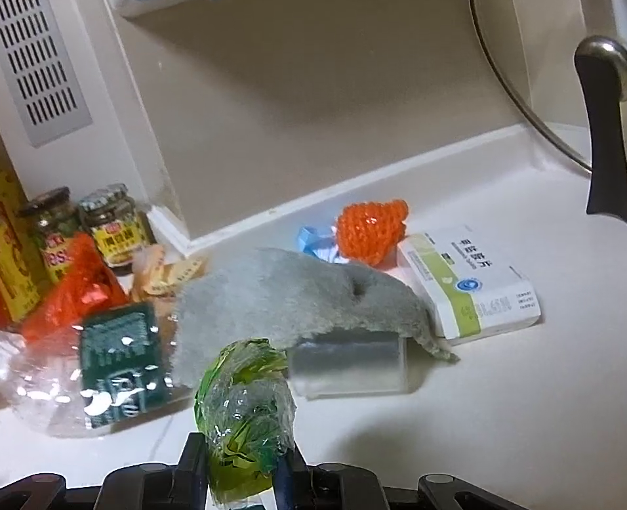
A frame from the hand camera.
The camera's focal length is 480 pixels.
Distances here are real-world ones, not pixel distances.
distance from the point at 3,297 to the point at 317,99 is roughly 37.9 cm
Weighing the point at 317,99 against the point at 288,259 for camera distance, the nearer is the point at 288,259.
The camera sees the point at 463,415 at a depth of 25.3 cm.
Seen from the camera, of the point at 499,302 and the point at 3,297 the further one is the point at 3,297.
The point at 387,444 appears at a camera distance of 24.5 cm.
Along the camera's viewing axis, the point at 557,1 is 47.5 cm out.
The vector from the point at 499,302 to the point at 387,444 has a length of 12.3 cm.
